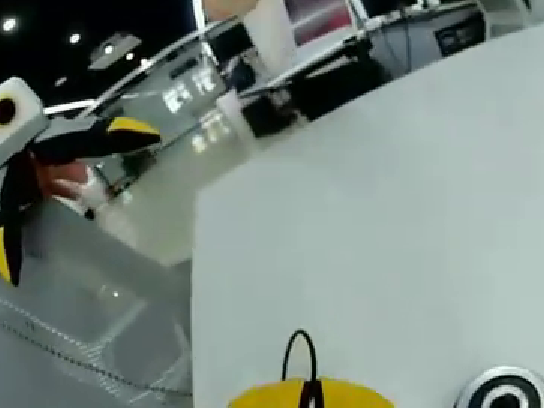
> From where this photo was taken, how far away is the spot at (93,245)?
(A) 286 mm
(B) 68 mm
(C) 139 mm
A
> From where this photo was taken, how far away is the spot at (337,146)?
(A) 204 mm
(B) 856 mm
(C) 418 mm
C
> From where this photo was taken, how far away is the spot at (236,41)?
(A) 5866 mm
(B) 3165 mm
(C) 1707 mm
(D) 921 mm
B
